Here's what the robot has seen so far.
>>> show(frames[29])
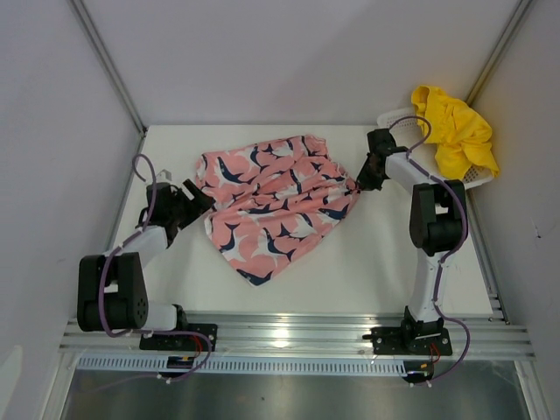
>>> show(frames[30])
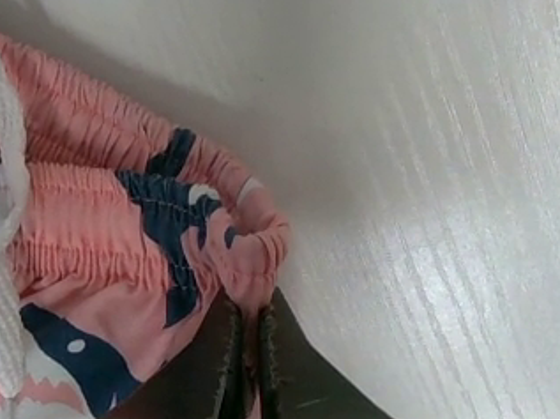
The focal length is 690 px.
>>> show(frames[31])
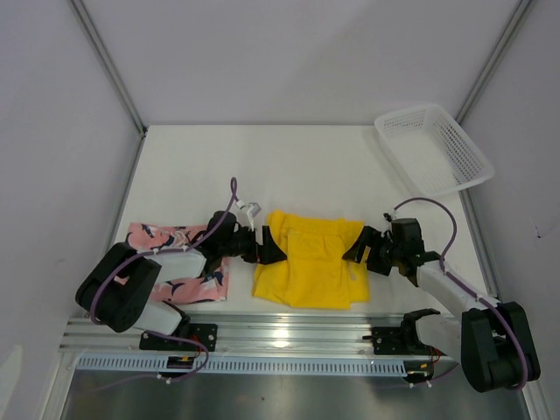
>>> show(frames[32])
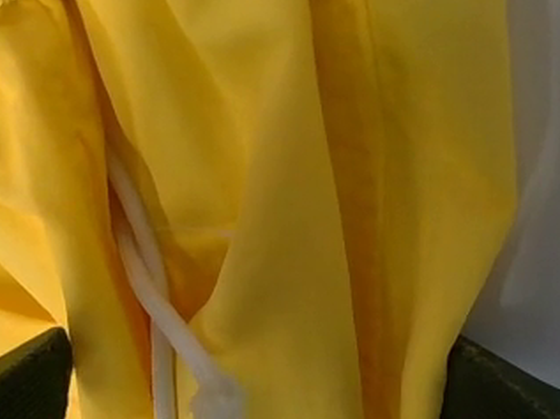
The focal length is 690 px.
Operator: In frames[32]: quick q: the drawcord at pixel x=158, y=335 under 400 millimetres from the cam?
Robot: Yes
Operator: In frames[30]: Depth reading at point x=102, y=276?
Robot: Point x=102, y=276 lies at roughly 163 millimetres from the camera.
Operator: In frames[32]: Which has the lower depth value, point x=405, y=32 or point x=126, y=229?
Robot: Looking at point x=405, y=32 and point x=126, y=229, what sits nearer the lens is point x=405, y=32.
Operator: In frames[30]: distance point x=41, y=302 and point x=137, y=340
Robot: The estimated distance from point x=137, y=340 to point x=41, y=302 is 26 millimetres.
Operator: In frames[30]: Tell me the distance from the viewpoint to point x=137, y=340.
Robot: Point x=137, y=340 lies at roughly 158 millimetres from the camera.
